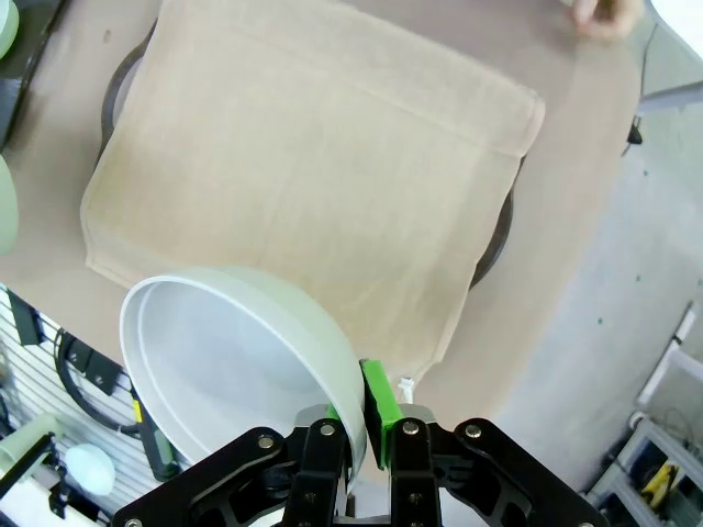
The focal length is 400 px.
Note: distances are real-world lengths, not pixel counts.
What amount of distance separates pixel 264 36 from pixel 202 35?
0.217ft

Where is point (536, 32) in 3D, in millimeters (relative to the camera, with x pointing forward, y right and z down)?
(333, 187, -250)

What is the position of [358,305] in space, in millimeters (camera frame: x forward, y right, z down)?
(382, 2, 32)

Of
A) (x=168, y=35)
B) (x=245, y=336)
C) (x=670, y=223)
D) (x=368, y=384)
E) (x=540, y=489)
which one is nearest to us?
(x=540, y=489)

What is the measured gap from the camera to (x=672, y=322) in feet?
4.298

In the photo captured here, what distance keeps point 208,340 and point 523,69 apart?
377 millimetres

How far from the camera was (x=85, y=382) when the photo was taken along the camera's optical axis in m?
0.581

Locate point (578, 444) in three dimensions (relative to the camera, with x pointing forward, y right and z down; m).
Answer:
(1.419, 0.950, 0.737)

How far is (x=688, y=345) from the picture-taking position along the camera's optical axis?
132.8cm

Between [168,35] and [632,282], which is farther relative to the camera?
[632,282]

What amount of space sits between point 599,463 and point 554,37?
182.1cm

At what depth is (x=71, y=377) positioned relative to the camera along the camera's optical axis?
0.577 metres

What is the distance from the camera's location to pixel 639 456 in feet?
4.132

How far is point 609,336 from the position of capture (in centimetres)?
132.4

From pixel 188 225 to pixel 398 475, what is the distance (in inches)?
13.70

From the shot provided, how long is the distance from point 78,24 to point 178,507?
1.745ft

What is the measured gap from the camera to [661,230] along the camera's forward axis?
1.240 metres

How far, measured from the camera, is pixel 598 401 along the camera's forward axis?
137.7 cm

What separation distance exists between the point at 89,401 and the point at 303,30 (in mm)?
691

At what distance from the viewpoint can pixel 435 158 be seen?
0.359 metres

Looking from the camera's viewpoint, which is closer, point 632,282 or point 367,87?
point 367,87

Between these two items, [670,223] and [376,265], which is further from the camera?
[670,223]

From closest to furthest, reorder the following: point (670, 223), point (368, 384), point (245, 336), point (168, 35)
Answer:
point (368, 384), point (245, 336), point (168, 35), point (670, 223)
